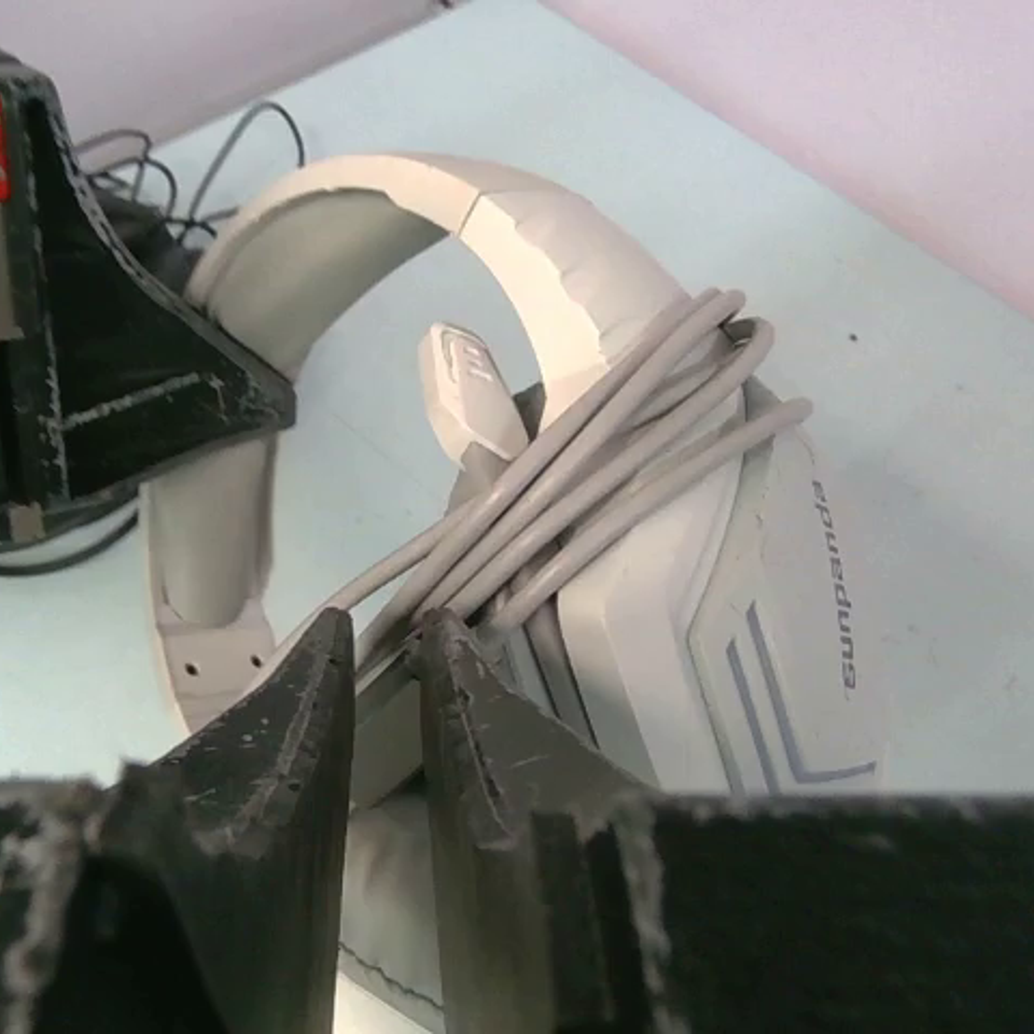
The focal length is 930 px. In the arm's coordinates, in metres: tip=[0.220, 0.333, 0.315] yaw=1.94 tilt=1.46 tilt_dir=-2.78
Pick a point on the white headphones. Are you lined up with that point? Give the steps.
White headphones: pixel (675, 625)
Going straight down, the gripper lands at: (398, 938)
Offset right in the image ≈ 0.042 m
Offset up in the image ≈ -0.008 m (as if seen from straight overhead; perspective puts the point's pixel above the landing spot)
Image right, in the arm's axes = (cos(yaw), sin(yaw)) = (cos(1.94), sin(1.94)) = (-0.361, 0.933)
Image up, in the arm's axes = (-sin(yaw), cos(yaw)) = (-0.933, -0.361)
Move = offset right × image right + offset up × image up = 0.042 × (-0.361, 0.933) + (-0.008) × (-0.933, -0.361) = (-0.008, 0.042) m
Target = tip + move = (0.220, 0.333) + (-0.008, 0.042) = (0.212, 0.375) m
Distance to move = √((-0.008)² + 0.042²) = 0.043 m
Lined up (within 0.02 m)? 0.043 ≥ 0.02, so no
